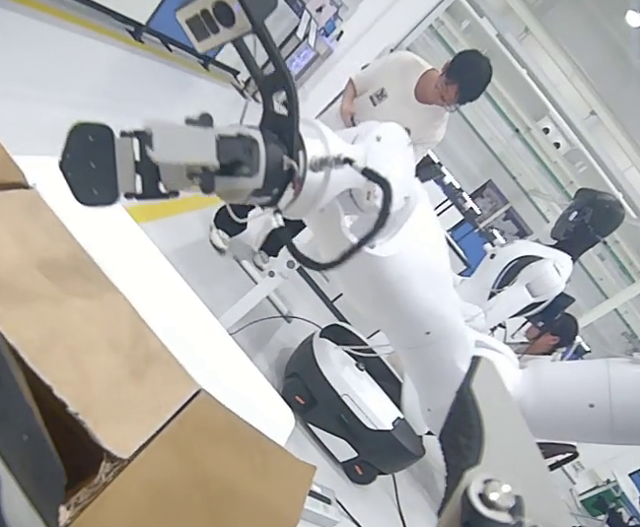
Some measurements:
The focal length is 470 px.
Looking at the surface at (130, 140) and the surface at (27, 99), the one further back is the surface at (27, 99).
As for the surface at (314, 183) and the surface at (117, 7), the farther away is the surface at (117, 7).
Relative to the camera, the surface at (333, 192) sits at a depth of forty centimetres.
